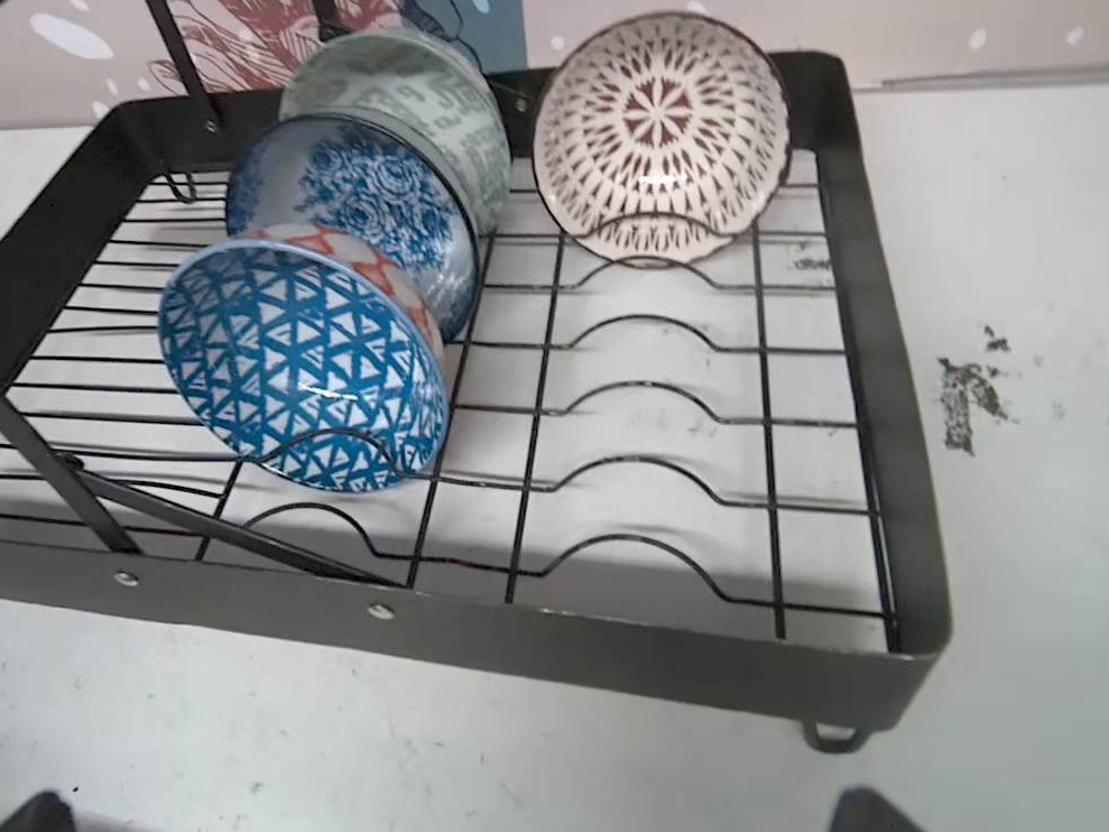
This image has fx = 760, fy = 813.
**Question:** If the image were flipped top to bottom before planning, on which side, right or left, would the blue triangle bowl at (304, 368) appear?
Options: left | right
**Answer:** left

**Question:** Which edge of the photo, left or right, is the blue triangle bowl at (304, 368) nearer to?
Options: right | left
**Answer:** left

